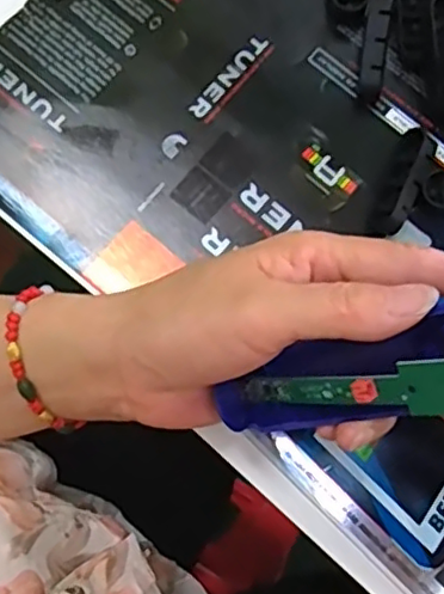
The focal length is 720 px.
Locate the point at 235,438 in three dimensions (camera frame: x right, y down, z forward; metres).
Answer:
(0.006, 0.061, 0.309)

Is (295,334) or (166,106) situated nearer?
(295,334)

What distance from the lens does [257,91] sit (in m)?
0.343

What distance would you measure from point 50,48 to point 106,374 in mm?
174

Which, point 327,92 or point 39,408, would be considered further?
point 327,92

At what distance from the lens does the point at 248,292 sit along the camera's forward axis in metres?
0.230

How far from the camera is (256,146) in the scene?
337mm

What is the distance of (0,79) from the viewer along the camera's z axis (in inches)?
13.69

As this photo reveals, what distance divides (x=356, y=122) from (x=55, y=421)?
0.191 metres

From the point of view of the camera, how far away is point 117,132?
1.124 ft

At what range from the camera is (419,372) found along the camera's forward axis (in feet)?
0.726

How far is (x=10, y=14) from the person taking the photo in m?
0.358

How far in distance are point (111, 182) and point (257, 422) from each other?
0.135m

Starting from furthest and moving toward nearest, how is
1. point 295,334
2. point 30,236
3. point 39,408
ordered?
point 30,236
point 39,408
point 295,334

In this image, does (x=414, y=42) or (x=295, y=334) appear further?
(x=414, y=42)

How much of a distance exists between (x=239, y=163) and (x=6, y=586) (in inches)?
7.97

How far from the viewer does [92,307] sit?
10.39 inches

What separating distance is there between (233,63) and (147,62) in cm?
4.0

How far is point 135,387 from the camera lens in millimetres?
257

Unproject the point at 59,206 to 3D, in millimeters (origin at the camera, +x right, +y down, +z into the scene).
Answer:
(-73, -40, 334)

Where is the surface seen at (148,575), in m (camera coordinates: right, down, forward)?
(-0.033, 0.126, 0.319)

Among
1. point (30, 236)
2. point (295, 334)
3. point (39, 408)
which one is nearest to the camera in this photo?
point (295, 334)

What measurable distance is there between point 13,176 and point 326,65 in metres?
0.154
